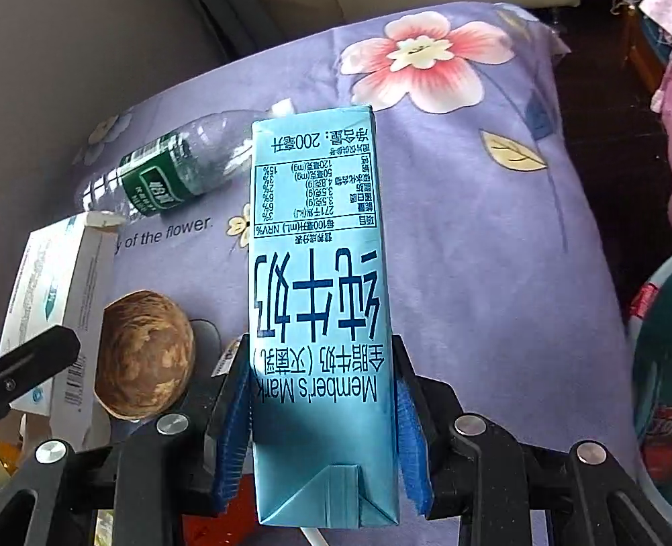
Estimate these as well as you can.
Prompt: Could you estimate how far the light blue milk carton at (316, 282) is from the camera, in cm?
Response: 10.7 centimeters.

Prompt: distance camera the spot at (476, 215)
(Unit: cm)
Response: 26.0 centimeters.

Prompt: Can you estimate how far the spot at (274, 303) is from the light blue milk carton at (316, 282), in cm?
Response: 1.2 centimeters.

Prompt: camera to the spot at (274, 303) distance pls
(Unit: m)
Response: 0.107 meters.

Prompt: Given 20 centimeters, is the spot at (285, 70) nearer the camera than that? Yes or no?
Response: No.

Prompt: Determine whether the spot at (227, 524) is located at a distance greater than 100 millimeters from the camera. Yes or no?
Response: Yes.

